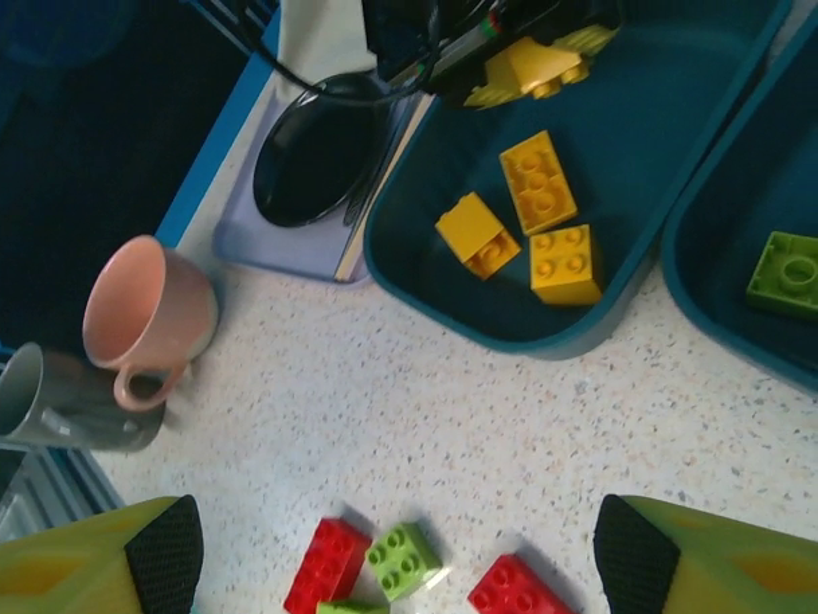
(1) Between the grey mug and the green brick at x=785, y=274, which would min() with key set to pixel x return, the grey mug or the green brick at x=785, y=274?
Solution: the grey mug
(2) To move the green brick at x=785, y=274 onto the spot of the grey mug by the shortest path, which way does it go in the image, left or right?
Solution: left
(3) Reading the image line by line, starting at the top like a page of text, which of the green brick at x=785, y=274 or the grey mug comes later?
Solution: the grey mug
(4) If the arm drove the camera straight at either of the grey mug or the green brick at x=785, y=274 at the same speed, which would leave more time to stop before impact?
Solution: the grey mug
